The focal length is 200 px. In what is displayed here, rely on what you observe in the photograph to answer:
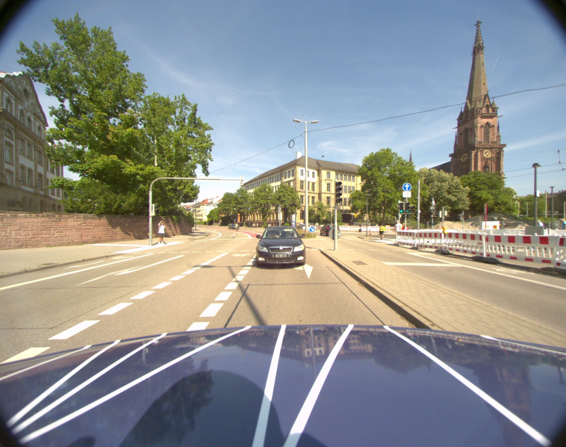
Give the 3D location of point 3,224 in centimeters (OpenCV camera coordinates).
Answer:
(-1642, -9, 1161)

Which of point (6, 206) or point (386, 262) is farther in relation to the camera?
point (6, 206)

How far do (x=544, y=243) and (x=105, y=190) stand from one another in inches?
969

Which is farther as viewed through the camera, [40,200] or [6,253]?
[40,200]

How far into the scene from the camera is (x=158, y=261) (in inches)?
376

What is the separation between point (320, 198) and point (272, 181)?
19401mm

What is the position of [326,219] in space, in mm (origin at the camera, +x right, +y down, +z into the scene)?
(11688, -1738, 55315)

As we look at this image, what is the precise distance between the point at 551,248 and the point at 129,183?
1018 inches

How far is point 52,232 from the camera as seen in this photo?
13409 millimetres

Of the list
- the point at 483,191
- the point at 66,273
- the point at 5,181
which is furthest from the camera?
the point at 483,191

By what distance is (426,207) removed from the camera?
174 ft

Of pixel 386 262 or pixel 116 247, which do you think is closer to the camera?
pixel 386 262

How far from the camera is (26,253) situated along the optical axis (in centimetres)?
1146

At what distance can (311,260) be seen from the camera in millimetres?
8859

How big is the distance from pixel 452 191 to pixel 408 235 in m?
49.0

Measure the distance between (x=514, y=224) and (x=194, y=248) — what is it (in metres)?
49.8

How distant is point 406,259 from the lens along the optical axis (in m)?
9.07

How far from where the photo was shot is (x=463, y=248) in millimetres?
13628

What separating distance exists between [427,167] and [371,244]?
5184cm

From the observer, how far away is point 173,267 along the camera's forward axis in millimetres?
8005

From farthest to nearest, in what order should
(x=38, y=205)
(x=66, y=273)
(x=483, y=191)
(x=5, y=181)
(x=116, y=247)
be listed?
(x=483, y=191)
(x=38, y=205)
(x=5, y=181)
(x=116, y=247)
(x=66, y=273)

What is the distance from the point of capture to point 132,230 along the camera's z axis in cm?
1851

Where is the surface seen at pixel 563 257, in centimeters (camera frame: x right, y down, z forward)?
(1357, 154, 966)
